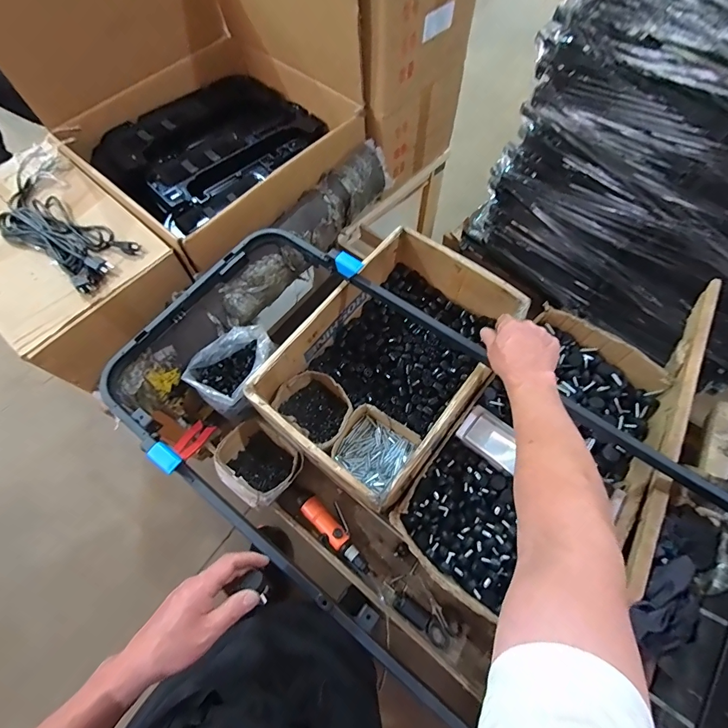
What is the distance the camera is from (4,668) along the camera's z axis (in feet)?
4.674

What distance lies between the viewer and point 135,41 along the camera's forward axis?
1.026 meters

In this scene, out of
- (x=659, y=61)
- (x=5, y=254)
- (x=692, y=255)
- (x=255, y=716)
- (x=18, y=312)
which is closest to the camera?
(x=255, y=716)

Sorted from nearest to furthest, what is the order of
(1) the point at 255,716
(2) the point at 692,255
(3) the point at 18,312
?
(1) the point at 255,716
(3) the point at 18,312
(2) the point at 692,255

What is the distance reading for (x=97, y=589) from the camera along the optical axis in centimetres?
158.6

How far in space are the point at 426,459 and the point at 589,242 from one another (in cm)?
112.7

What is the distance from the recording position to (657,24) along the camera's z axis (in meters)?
0.874

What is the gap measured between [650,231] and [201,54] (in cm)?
141.2

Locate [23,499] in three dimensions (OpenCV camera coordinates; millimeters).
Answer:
(-1447, 575, 1624)

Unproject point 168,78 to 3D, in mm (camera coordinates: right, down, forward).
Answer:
(-527, -770, 1032)

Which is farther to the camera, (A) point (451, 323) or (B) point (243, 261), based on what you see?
(A) point (451, 323)

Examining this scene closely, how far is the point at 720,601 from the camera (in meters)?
0.563

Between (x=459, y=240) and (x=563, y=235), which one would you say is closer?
(x=563, y=235)

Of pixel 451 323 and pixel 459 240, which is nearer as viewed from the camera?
pixel 451 323

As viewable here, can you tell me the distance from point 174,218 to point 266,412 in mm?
587

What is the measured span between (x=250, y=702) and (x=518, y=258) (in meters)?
1.677

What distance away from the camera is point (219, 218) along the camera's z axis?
0.807 metres

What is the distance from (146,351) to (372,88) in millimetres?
793

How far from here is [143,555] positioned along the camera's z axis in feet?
5.424

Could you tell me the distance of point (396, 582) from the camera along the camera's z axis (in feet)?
2.553

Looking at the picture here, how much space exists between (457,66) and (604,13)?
1.144ft

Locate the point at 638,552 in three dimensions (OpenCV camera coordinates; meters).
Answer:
(0.438, 0.300, 0.609)

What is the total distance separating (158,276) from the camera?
2.656ft
